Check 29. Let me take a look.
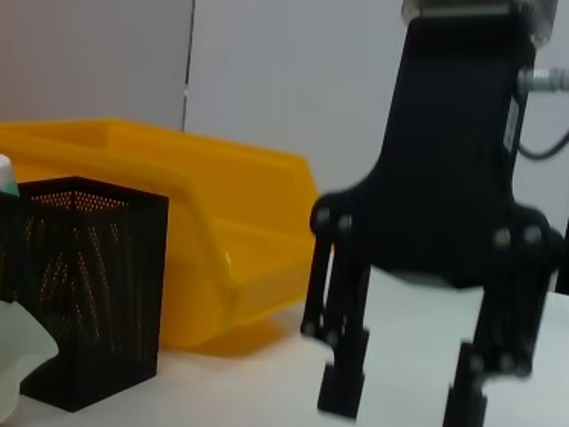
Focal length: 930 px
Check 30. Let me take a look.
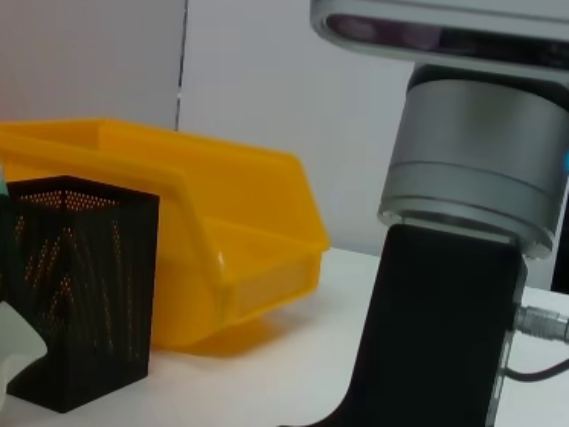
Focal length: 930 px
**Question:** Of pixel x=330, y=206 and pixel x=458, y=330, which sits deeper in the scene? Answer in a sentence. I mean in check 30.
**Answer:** Of pixel x=330, y=206 and pixel x=458, y=330, the one sitting further away is pixel x=330, y=206.

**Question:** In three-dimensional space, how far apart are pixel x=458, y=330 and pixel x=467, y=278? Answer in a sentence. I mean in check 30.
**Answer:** distance from pixel x=458, y=330 to pixel x=467, y=278 is roughly 12 mm

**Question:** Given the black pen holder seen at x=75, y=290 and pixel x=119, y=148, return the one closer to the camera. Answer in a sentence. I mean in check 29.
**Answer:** In the depth comparison of the black pen holder seen at x=75, y=290 and pixel x=119, y=148, the closer one is the black pen holder seen at x=75, y=290.

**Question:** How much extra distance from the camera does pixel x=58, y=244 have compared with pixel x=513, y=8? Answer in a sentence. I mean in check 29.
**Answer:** Subtracting the depth of pixel x=513, y=8 from that of pixel x=58, y=244 gives 153 mm.

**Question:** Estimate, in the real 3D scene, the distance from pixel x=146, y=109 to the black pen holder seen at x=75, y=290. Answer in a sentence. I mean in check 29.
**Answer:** The direct distance between pixel x=146, y=109 and the black pen holder seen at x=75, y=290 works out to 440 mm.

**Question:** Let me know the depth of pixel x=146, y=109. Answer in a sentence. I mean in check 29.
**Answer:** The distance between the lens and pixel x=146, y=109 is 904 mm.

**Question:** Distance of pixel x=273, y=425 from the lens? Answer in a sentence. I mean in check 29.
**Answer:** Pixel x=273, y=425 is at a depth of 506 mm.

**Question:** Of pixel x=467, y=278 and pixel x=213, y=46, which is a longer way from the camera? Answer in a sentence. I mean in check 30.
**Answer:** In terms of distance to the camera, between pixel x=467, y=278 and pixel x=213, y=46 the larger belongs to pixel x=213, y=46.

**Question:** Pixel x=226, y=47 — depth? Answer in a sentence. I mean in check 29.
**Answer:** Pixel x=226, y=47 has a depth from the camera of 947 mm.

